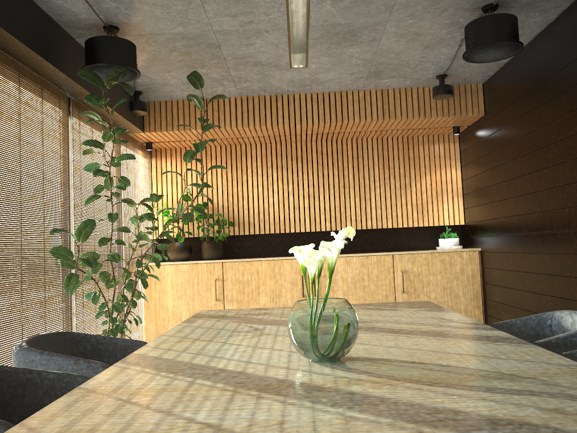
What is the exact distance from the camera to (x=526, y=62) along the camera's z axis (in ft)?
18.1

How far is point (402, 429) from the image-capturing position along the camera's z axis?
1258 mm

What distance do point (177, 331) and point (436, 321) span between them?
5.00ft

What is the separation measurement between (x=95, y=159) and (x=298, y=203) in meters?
3.36

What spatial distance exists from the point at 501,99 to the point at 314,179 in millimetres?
2933

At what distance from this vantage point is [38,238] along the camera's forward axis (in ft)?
14.7

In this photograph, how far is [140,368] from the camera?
2.06 metres

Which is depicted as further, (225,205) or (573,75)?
(225,205)

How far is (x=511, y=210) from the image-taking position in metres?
6.10

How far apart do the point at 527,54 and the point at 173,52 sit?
382 centimetres

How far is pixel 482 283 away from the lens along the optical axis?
23.6 ft

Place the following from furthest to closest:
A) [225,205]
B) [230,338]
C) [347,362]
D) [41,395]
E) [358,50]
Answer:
[225,205] → [358,50] → [230,338] → [41,395] → [347,362]

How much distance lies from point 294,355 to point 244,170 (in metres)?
5.99

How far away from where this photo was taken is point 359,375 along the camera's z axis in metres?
1.79

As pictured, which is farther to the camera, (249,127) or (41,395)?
(249,127)

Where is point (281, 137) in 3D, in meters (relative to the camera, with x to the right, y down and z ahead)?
(-0.11, -1.19, 7.56)

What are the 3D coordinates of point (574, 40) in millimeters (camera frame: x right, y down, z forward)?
(2592, -1591, 4578)

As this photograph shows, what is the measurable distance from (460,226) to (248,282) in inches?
137

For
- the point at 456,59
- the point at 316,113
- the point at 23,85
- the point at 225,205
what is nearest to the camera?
the point at 23,85

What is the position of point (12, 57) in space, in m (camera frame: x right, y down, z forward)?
(-2.28, -1.31, 4.17)

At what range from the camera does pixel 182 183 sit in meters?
8.00

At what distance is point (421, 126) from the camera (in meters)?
7.28

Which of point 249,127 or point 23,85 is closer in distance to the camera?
point 23,85
